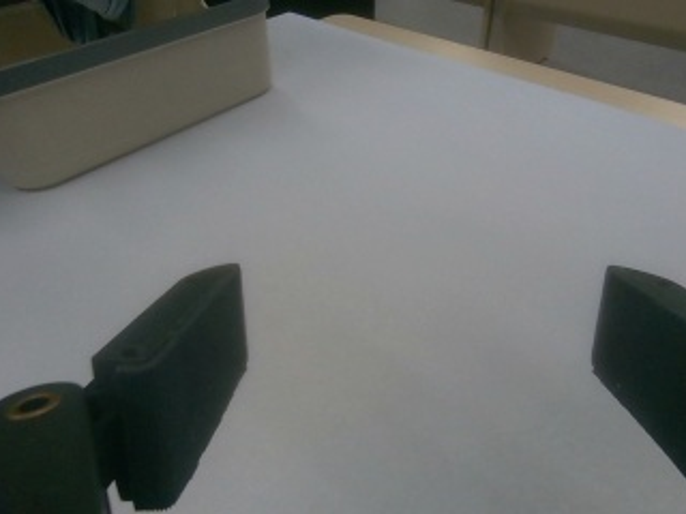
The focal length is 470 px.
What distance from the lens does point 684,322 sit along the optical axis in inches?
2.85

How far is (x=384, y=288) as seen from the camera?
0.895 feet

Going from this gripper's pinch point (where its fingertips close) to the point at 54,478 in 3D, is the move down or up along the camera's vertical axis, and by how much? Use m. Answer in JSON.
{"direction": "down", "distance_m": 0.017}

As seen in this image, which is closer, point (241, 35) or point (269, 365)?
point (269, 365)

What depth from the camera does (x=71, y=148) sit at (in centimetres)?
36.2

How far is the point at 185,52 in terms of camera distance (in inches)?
15.28

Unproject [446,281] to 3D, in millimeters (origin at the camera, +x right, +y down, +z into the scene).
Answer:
(62, 15, 273)

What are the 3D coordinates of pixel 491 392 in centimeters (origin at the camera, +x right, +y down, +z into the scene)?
(7.2, 6.6, 22.0)

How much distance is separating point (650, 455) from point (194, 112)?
0.41 meters

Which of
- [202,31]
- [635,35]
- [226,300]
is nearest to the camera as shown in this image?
[226,300]

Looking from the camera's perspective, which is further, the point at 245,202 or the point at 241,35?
the point at 241,35

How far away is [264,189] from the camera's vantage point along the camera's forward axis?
0.35 meters

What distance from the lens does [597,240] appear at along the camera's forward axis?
11.43 inches

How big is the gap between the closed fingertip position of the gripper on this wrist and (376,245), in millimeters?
189

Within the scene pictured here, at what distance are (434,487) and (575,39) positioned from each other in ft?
7.82

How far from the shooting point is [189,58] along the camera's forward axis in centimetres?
39.3

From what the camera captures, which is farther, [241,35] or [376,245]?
[241,35]

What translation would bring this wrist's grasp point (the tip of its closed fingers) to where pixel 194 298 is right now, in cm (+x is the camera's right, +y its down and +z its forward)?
(-4.3, 0.1, -2.9)

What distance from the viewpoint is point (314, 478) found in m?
0.20

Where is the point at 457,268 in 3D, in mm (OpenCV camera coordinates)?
(70, 7, 281)

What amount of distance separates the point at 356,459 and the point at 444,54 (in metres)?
0.53

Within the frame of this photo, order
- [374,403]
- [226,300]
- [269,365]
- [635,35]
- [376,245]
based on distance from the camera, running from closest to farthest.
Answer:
[226,300], [374,403], [269,365], [376,245], [635,35]

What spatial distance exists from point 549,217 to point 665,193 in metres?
0.09

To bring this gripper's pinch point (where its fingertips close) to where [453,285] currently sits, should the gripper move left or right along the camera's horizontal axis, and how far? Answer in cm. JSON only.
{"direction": "right", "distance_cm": 4.8}

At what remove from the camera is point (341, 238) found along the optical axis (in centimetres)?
30.6

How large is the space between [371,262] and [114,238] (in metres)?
0.17

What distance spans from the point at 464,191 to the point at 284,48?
34.1 centimetres
